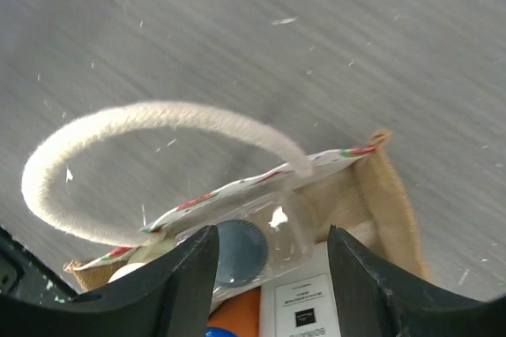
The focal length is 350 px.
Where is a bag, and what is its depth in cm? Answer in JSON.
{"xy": [349, 190], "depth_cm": 34.2}
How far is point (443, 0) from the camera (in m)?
0.335
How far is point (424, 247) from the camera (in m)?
0.334
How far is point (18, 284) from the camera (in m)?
0.395
